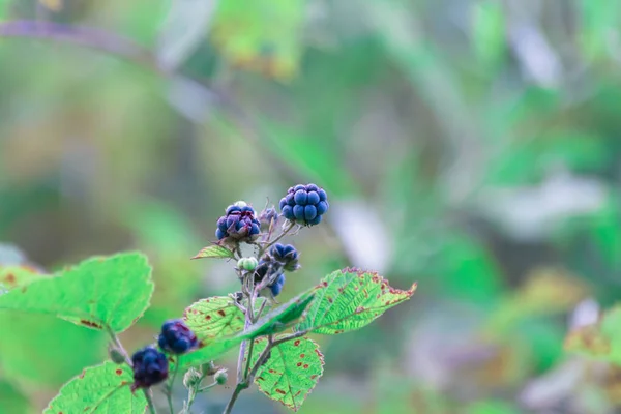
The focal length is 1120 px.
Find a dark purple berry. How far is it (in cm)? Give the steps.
Location: (148, 367)
Edges: (140, 387), (156, 350)
Size in the image = √((156 − 140)² + (387 − 350)²) = 40 px
Real size ≈ 1.1 cm
Distance = focal length × real size / size in the image = 1120 × 1.1 / 40 = 30.8 cm
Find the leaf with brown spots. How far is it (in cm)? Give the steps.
Location: (351, 301)
Edges: (295, 327), (415, 284)
Size in the image = √((415 − 295)² + (327 − 284)²) = 127 px
Real size ≈ 3.9 cm
Distance = focal length × real size / size in the image = 1120 × 3.9 / 127 = 34.4 cm
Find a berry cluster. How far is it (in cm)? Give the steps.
Location: (156, 358)
Edges: (131, 388), (186, 326)
Size in the image = √((186 − 131)² + (388 − 326)²) = 83 px
Real size ≈ 2.3 cm
Distance = focal length × real size / size in the image = 1120 × 2.3 / 83 = 31.0 cm
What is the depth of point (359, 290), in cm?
34.0
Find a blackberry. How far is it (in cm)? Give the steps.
Location: (304, 204)
Edges: (281, 207), (327, 202)
Size in the image = √((327 − 281)² + (207 − 202)²) = 46 px
Real size ≈ 1.5 cm
Distance = focal length × real size / size in the image = 1120 × 1.5 / 46 = 36.5 cm
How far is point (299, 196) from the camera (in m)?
0.349
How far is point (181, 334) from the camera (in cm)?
31.2
